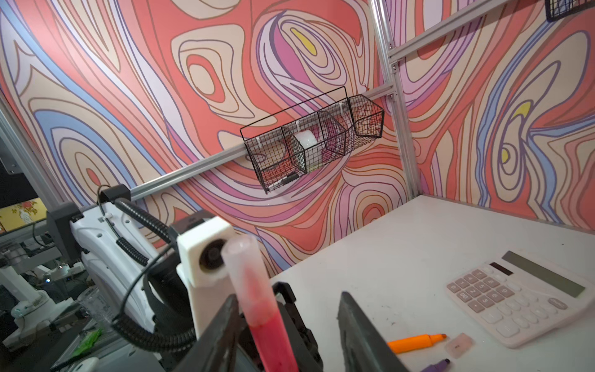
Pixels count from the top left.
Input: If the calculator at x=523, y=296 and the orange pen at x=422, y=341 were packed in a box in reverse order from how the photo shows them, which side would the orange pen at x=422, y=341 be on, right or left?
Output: right
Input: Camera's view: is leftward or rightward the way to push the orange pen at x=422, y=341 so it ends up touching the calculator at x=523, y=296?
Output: rightward
